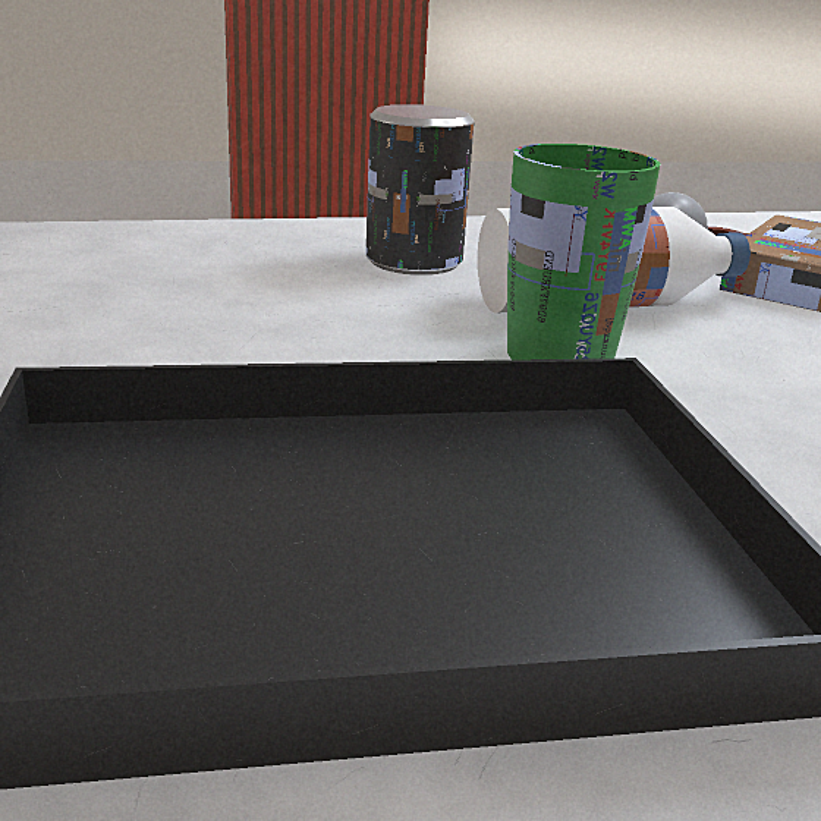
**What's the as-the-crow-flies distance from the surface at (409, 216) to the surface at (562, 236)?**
around 195 millimeters

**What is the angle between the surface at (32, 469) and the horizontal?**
around 0 deg

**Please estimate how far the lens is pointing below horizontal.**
around 26 deg

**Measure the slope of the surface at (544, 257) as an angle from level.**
around 87 deg

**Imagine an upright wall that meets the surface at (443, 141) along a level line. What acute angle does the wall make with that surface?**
around 0 deg

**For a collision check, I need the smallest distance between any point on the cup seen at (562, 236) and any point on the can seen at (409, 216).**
around 120 millimeters

